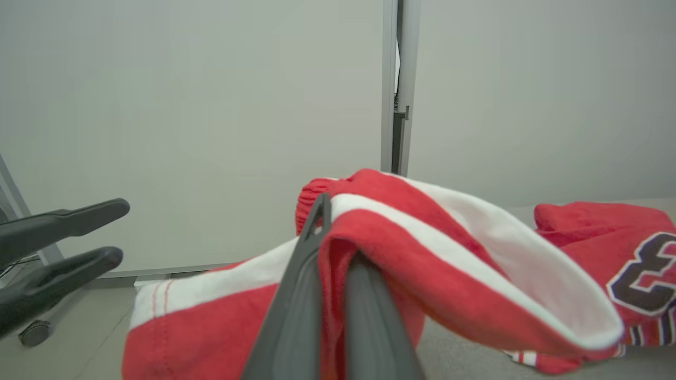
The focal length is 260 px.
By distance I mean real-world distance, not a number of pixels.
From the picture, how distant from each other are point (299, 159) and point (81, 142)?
52.4 centimetres

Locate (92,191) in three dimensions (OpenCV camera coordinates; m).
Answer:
(-0.631, 0.004, 0.651)

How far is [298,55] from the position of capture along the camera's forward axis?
56.0 centimetres

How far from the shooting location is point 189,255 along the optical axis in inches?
29.78

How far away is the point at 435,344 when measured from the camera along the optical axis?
246 mm

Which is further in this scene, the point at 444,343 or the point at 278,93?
the point at 278,93

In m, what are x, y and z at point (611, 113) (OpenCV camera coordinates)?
(0.760, -0.210, 0.665)

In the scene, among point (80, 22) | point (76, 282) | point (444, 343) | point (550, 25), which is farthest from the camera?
point (550, 25)

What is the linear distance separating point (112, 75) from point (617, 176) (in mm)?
1398

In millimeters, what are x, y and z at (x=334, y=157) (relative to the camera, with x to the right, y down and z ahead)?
(-3, -84, 666)

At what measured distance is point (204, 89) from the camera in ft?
1.882

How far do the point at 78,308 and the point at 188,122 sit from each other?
2.229ft

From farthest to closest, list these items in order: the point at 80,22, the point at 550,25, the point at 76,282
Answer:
the point at 550,25, the point at 80,22, the point at 76,282

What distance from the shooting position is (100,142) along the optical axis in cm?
60.2

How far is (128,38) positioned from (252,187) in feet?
1.349

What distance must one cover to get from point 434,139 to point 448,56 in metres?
0.195

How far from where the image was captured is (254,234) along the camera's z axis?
2.438 feet

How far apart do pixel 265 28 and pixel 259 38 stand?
0.023 m

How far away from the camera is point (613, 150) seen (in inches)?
28.16

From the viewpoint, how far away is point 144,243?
0.726m

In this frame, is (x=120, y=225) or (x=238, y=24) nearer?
(x=238, y=24)

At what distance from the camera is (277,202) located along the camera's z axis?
708 mm

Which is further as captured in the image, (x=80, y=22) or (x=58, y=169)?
(x=58, y=169)
